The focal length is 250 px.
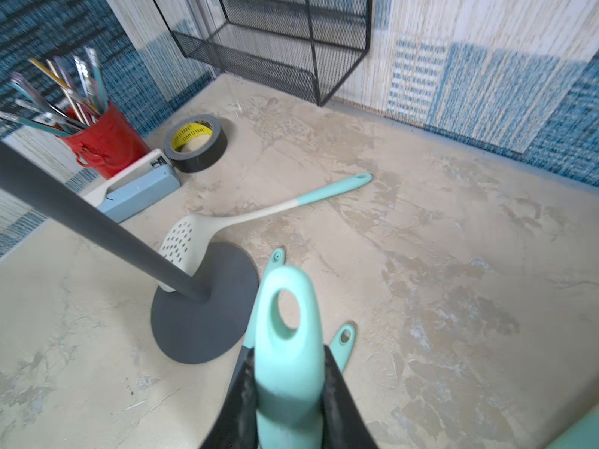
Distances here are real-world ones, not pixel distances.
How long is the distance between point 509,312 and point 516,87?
244mm

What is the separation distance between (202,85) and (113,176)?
0.344 metres

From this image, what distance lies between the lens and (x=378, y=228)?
32.3 cm

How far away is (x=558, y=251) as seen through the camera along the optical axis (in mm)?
278

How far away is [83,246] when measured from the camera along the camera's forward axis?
0.390 metres

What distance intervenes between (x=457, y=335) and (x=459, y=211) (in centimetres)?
13.7

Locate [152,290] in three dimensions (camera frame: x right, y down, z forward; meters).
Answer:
(-0.199, 0.082, 0.331)

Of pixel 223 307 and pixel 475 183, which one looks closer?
pixel 223 307

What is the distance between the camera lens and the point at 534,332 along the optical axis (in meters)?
0.247

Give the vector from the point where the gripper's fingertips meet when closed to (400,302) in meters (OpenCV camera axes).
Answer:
(0.112, 0.028, 0.181)

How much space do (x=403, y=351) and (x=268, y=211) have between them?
209mm

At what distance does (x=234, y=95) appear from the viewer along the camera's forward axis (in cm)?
53.1

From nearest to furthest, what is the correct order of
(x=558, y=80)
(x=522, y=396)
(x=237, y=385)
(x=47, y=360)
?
(x=237, y=385) → (x=522, y=396) → (x=558, y=80) → (x=47, y=360)

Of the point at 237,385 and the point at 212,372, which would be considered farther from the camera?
the point at 212,372

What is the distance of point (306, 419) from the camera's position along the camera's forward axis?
0.073 meters

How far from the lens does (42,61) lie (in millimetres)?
397

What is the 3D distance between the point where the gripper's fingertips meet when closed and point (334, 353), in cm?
17.7

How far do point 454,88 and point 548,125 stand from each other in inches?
4.46

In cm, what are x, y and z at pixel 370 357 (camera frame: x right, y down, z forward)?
(7.0, 12.3, 25.6)

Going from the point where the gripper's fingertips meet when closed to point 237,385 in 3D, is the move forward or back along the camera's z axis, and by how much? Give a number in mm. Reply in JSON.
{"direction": "back", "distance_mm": 20}

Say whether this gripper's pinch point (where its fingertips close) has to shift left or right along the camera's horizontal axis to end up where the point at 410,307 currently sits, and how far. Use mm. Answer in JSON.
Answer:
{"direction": "right", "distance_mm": 120}

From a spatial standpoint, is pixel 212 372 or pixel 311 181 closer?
pixel 212 372

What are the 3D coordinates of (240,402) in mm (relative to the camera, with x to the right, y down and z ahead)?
(-16, 46, 69)

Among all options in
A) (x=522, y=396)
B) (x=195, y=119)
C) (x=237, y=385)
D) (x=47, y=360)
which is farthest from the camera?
(x=195, y=119)

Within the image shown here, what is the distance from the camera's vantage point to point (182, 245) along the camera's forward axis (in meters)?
0.305

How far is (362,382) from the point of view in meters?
0.248

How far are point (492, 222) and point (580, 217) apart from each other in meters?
0.087
